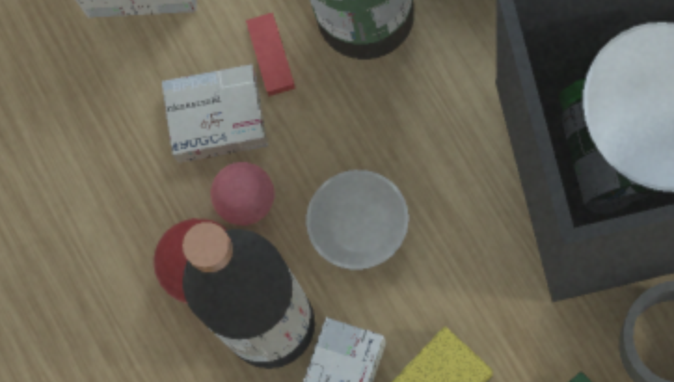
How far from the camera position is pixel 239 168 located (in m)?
1.28

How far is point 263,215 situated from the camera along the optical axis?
1.29 m

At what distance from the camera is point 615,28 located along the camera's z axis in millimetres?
1228

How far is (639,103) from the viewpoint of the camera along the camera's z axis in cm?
116.8

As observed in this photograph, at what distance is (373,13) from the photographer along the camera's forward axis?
1.25 metres
